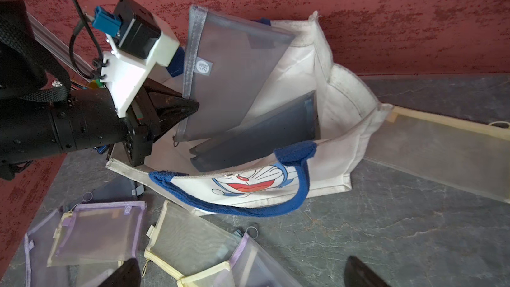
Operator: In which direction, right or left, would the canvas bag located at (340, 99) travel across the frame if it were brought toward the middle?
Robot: left
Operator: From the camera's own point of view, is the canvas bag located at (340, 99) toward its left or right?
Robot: right
